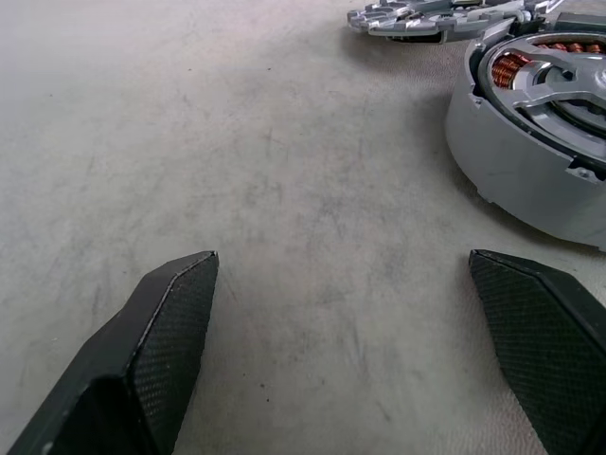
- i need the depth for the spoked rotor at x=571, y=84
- about 3.7 inches
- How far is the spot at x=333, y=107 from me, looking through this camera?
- about 5.1 inches
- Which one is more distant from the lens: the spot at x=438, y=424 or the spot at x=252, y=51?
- the spot at x=252, y=51
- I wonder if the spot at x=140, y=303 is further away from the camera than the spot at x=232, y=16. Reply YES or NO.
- NO
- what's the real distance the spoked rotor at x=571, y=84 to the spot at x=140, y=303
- about 4.5 inches
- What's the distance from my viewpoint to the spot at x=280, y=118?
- about 5.0 inches
